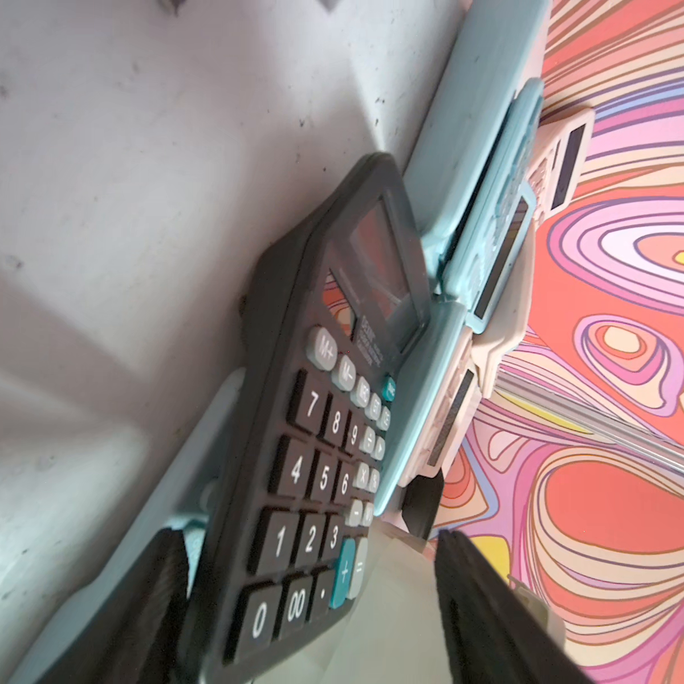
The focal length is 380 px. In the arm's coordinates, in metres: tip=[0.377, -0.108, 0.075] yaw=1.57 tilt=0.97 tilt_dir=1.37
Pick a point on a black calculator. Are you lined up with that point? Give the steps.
Black calculator: at (337, 309)
Spot straight below the gripper: (278, 511)
Offset right in the image ≈ 0.047 m
Offset up in the image ≈ 0.032 m
Image right, in the arm's axes = (cos(yaw), sin(yaw)) = (cos(1.57), sin(1.57)) = (0.001, 1.000)
Image up, in the arm's axes = (-sin(yaw), cos(yaw)) = (-1.000, 0.001)
Move = offset right × image right + offset up × image up = 0.047 × (0.001, 1.000) + 0.032 × (-1.000, 0.001) = (-0.032, 0.047) m
New position = tip + move = (0.377, -0.108) + (-0.032, 0.047) = (0.345, -0.061) m
Distance to move = √((-0.032)² + 0.047²) = 0.057 m
Lined up (within 0.02 m)? 0.057 ≥ 0.02, so no
